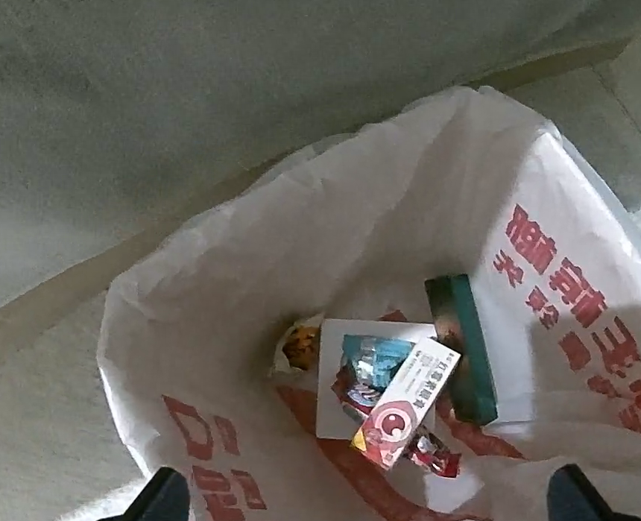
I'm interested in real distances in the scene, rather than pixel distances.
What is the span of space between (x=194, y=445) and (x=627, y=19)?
366 mm

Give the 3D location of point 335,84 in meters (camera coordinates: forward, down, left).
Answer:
(0.188, -0.076, -0.005)

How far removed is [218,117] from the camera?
6.70 inches

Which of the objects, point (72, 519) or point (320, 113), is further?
point (72, 519)

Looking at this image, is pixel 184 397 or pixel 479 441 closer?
pixel 184 397

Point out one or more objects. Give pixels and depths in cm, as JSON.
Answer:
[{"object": "slim dark green box", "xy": [469, 361], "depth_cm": 32.2}]

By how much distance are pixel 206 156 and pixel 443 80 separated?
0.421 feet

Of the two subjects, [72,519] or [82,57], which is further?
[72,519]

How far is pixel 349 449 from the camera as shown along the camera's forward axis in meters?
0.338

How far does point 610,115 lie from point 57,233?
21.42 inches

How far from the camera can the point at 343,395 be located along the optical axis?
33.4 cm

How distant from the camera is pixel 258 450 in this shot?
0.835ft

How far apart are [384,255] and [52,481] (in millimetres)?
385

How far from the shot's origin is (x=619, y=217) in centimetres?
17.2

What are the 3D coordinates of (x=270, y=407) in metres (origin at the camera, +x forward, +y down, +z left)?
(0.323, 0.107, 0.038)

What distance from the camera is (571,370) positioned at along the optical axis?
24.2 cm

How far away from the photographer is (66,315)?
15.77 inches

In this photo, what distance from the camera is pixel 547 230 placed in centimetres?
21.4
